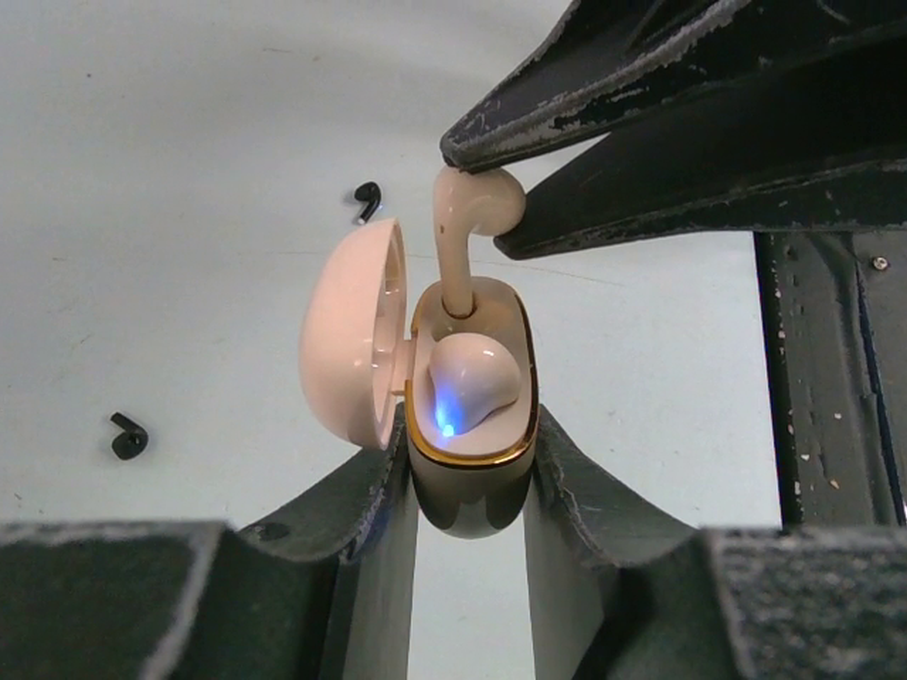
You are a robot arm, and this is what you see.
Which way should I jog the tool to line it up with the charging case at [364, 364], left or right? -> Left
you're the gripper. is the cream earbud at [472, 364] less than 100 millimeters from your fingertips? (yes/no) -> Yes
